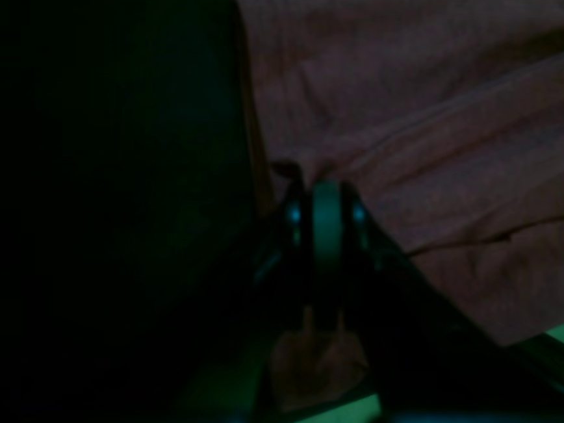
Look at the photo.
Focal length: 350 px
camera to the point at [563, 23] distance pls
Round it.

Estimated at 7 in.

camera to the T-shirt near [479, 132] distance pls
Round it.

Estimated at 7 in.

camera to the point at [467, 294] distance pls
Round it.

Estimated at 8 in.

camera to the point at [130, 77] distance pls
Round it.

Estimated at 6 in.

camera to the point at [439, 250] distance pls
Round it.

Estimated at 7 in.

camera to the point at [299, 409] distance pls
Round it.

Estimated at 8 in.

